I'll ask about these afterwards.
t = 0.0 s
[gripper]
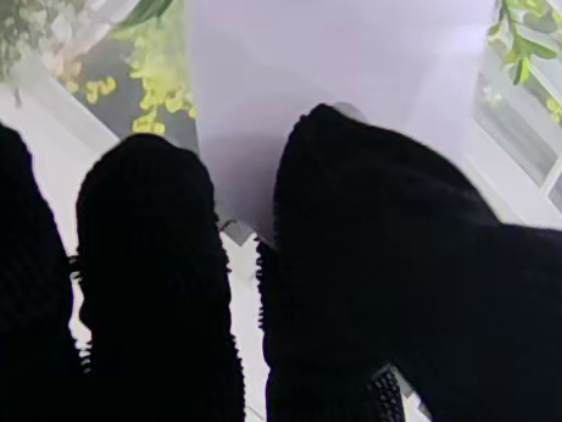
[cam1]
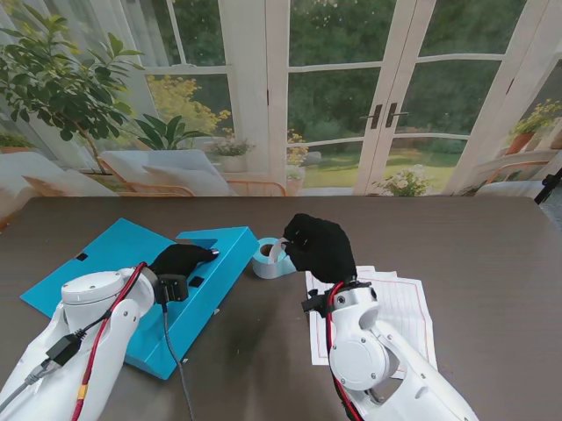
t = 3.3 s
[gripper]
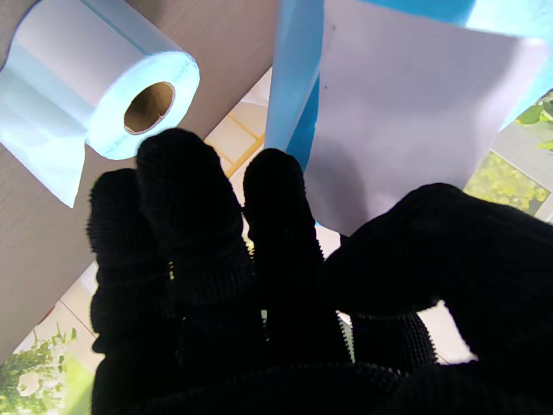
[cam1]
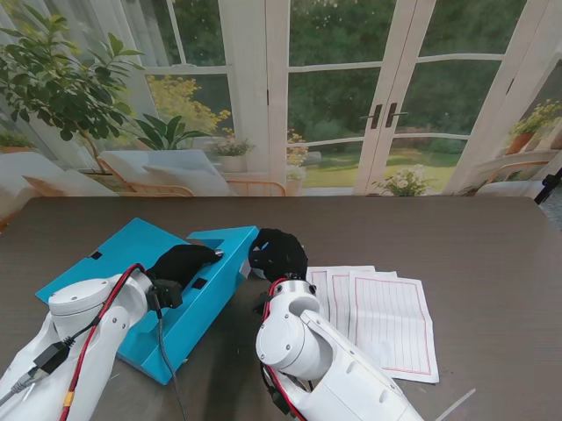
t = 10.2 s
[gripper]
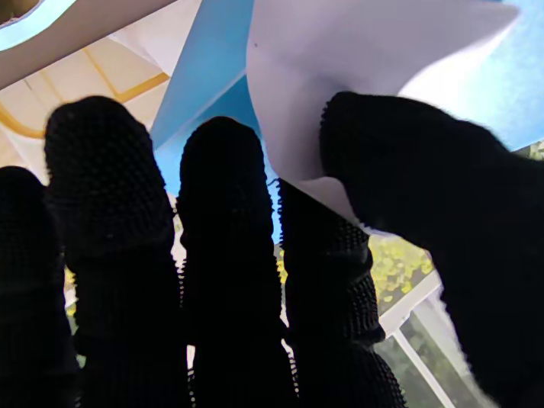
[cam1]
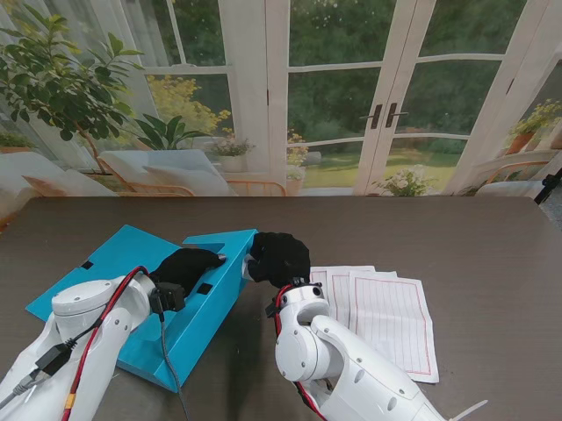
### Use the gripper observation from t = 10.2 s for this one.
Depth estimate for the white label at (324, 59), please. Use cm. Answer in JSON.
{"estimate_cm": 9.9}

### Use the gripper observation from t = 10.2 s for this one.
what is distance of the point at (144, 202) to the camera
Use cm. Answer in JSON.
{"estimate_cm": 7.7}

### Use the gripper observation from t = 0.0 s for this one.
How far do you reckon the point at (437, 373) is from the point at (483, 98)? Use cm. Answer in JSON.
{"estimate_cm": 58.0}

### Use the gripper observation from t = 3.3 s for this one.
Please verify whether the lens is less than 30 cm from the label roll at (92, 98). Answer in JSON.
{"estimate": true}

